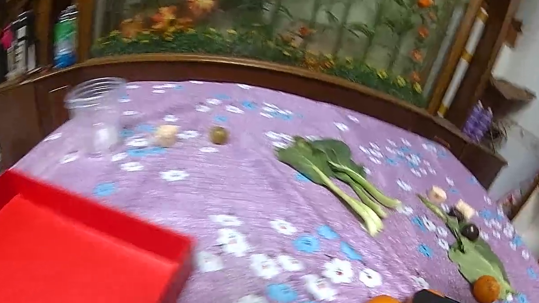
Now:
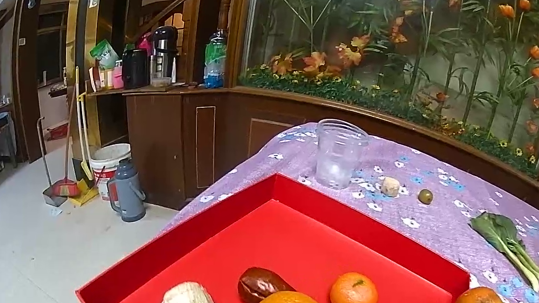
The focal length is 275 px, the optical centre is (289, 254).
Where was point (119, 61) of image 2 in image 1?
out of view
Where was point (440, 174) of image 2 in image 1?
[265, 107]
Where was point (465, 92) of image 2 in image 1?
[335, 24]
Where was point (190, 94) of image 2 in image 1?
[42, 79]
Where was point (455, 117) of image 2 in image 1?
[322, 51]
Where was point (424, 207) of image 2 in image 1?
[211, 149]
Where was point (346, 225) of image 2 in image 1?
[61, 206]
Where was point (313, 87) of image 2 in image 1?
[164, 44]
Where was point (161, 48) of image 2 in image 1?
[21, 36]
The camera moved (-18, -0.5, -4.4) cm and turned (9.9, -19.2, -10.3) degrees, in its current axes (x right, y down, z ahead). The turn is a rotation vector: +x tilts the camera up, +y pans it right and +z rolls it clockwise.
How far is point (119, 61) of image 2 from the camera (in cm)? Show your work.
In image 1: out of view, so can't triangulate
Estimated depth ≈ 104.9 cm
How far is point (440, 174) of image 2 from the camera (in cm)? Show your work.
In image 1: (265, 107)
Lens distortion: too large to triangulate
Estimated depth ≈ 53.8 cm
